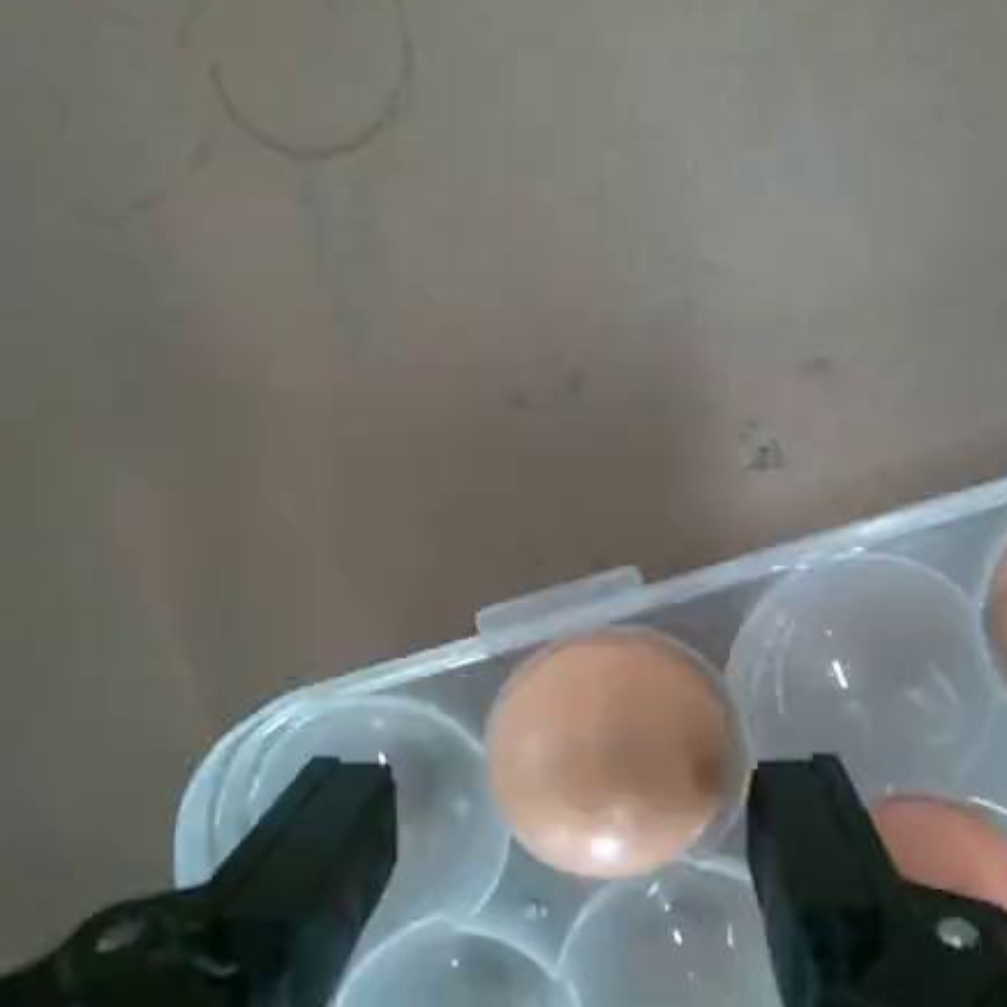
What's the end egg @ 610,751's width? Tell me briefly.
Side to side, the width of the end egg @ 610,751 is about 4.4 centimeters.
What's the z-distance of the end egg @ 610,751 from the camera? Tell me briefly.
From the viewpoint of this photo, the end egg @ 610,751 is 14.6 centimeters away.
